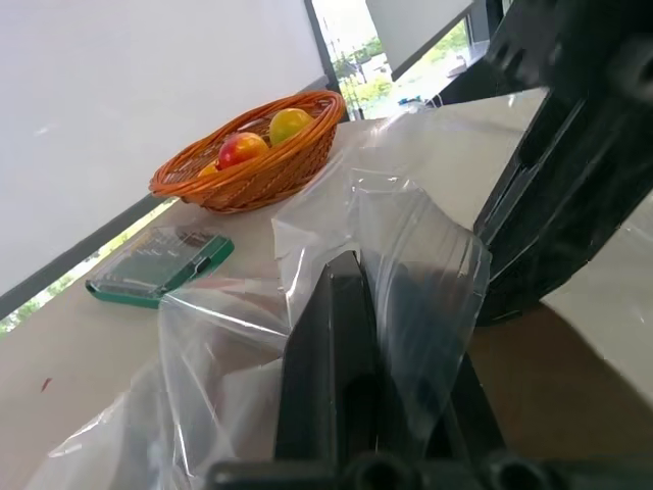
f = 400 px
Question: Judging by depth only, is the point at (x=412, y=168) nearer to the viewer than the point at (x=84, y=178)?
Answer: yes

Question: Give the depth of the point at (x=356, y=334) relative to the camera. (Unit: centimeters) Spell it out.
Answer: seven centimetres

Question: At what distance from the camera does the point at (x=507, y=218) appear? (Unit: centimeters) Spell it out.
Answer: ten centimetres

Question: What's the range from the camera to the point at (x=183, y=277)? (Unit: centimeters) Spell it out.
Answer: thirty-seven centimetres

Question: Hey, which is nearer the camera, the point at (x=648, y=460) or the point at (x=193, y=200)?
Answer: the point at (x=648, y=460)

